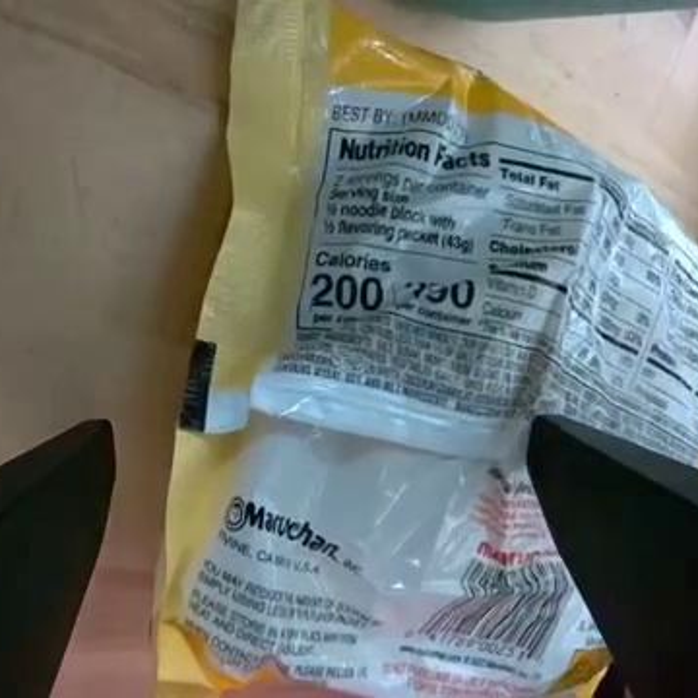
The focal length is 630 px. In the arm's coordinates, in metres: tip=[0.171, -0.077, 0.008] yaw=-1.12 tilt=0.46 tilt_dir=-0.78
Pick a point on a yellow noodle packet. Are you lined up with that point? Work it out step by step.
Yellow noodle packet: at (439, 369)
Where the gripper would land: (338, 453)
Error right in the picture ≈ 0.013 m
Error up in the picture ≈ 0.016 m
Picture right, in the arm's axes = (cos(yaw), sin(yaw)) = (cos(-1.12), sin(-1.12)) = (0.436, -0.900)
Picture up, in the arm's axes = (-sin(yaw), cos(yaw)) = (0.900, 0.436)
Move = error right * picture right + error up * picture up = 0.013 * (0.436, -0.900) + 0.016 * (0.900, 0.436) = (0.020, -0.005) m
Target = tip + move = (0.171, -0.077) + (0.020, -0.005) = (0.191, -0.082) m
Distance to move = sqrt(0.020^2 + (-0.005)^2) = 0.021 m
Lined up (within 0.02 m)? 0.021 >= 0.02, so no
